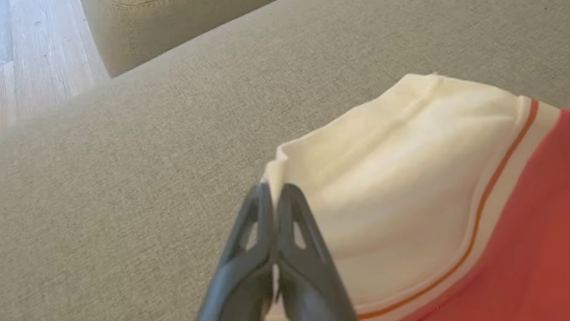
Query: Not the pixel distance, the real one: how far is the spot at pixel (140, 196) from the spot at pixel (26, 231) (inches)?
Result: 2.9 inches
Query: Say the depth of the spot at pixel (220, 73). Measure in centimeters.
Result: 29.2 centimeters
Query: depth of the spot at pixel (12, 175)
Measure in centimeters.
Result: 26.9 centimeters
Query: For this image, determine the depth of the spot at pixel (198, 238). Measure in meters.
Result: 0.207 meters
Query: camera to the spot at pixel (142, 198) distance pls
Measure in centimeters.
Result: 22.9 centimeters
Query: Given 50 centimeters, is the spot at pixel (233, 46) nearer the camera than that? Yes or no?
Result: Yes
